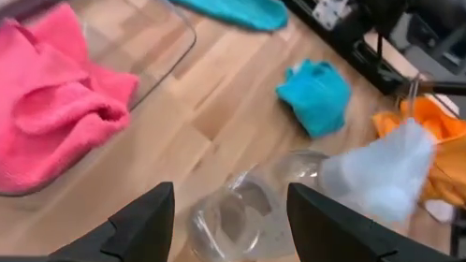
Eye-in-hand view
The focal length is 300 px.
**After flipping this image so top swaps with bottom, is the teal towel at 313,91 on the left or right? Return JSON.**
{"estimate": "right"}

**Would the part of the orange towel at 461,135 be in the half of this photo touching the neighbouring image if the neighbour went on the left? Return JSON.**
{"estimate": "no"}

